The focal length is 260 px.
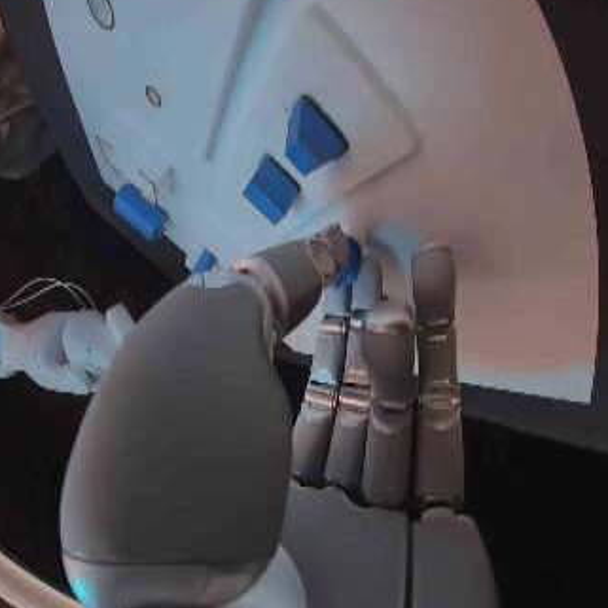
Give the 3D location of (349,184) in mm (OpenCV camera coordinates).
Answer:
(20, -41, 105)

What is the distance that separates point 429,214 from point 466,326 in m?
0.070

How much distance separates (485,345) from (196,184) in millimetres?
219

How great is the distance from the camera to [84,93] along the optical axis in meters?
0.141

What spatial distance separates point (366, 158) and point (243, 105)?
58 millimetres

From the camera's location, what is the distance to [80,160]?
294 mm

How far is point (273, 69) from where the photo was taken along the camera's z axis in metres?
0.083

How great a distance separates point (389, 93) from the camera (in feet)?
0.247

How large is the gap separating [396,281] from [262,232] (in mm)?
94

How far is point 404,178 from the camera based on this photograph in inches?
3.82

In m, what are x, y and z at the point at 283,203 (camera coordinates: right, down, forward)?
(-0.009, -0.037, 0.115)

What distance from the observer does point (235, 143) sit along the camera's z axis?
12.3cm

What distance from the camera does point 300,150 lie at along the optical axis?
82 millimetres

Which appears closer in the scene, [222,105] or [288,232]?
[222,105]

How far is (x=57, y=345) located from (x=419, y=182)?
1.634 ft

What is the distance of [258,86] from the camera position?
0.092 m

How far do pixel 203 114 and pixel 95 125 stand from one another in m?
0.174

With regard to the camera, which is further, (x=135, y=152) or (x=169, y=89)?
(x=135, y=152)

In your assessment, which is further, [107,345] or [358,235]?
[107,345]

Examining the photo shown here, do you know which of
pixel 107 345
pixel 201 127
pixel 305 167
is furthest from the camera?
pixel 107 345

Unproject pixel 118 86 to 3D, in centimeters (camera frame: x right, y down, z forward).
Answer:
(-11.6, -12.0, 11.9)

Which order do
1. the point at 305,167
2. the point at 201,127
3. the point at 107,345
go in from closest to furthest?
1. the point at 305,167
2. the point at 201,127
3. the point at 107,345

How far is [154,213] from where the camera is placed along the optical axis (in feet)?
0.810
